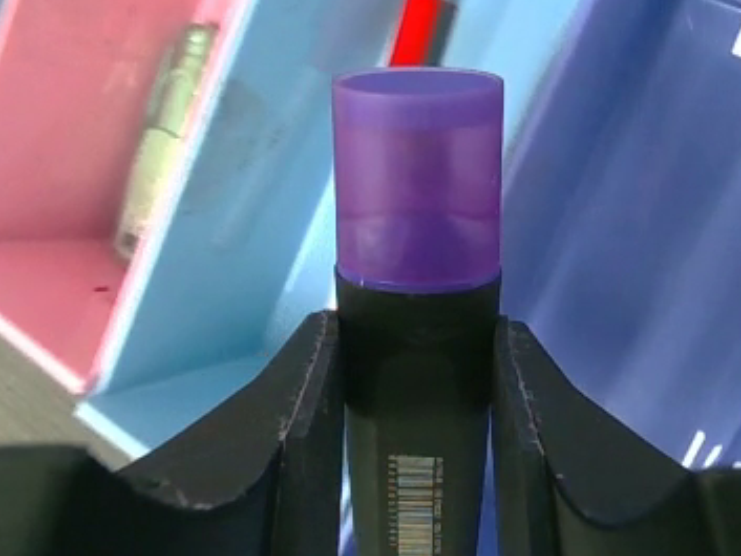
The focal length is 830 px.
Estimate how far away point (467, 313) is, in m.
0.13
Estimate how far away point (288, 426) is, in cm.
9.2
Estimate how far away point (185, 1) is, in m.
0.27
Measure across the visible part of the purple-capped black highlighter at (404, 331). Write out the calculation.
Actual span ≈ 2.5 cm
Endpoints: (341, 331), (494, 331)
Span in pixels = 494 − 341 = 153 px
